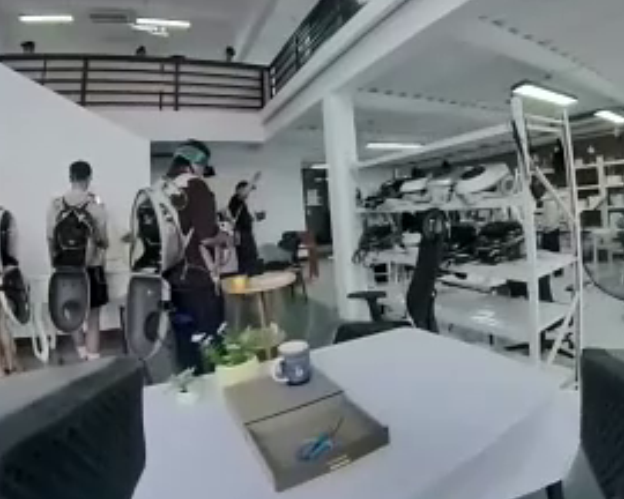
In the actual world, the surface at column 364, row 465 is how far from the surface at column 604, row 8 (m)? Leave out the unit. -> 3.41
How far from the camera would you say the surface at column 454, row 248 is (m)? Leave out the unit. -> 2.37
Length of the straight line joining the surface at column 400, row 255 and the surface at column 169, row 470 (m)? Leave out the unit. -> 2.46
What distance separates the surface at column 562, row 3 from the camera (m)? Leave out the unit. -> 1.81
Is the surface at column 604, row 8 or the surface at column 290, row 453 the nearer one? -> surface at column 290, row 453
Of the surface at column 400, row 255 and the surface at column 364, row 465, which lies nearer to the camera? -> surface at column 364, row 465
